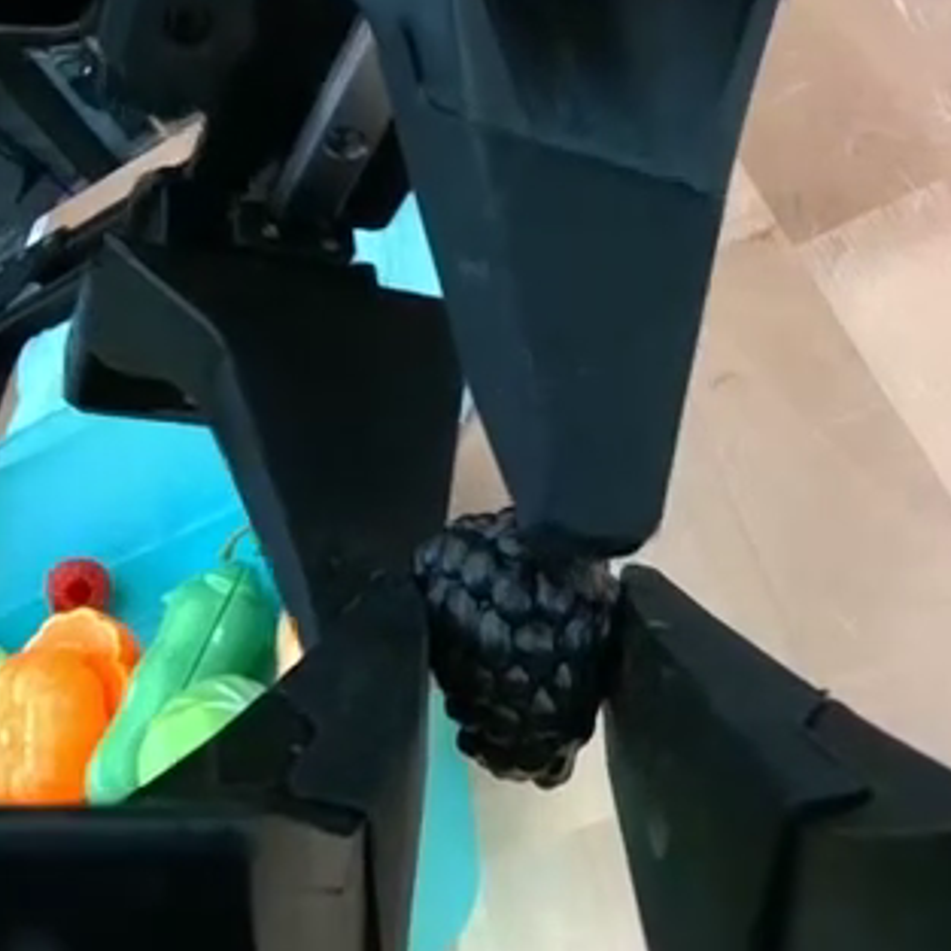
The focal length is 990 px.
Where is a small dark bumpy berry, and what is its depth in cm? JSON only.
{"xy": [518, 603], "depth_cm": 9.4}
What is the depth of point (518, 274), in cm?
8.2
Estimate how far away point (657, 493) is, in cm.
8.4
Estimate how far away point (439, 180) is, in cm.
8.8
